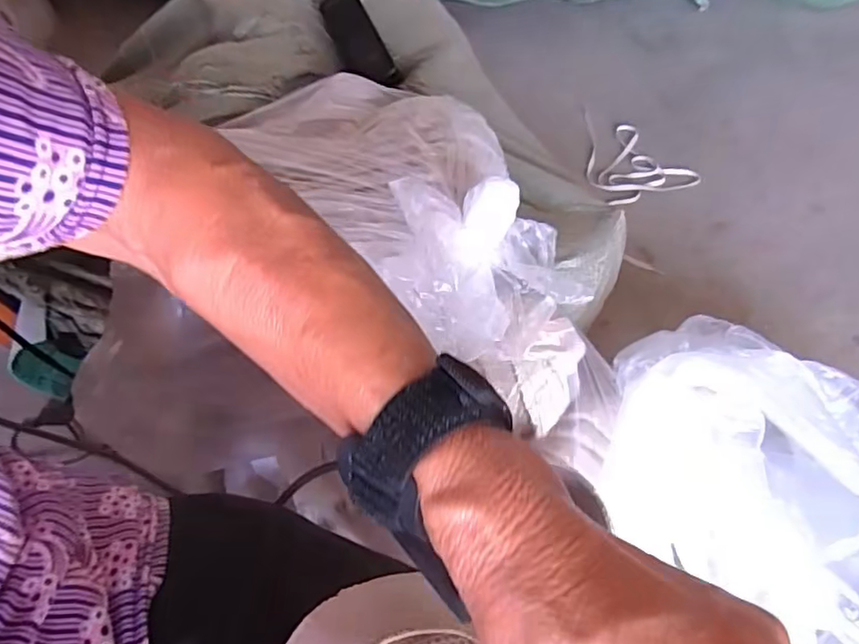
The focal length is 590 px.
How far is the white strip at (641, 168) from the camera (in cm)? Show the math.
Edges: (586, 111), (690, 188)
Real size ~ 22.1 cm
Size in the image = sqrt((690 - 586)**2 + (188 - 111)**2) = 129 px
Depth = focal length * real size / size in the image = 590 * 22.1 / 129 = 101.1 cm
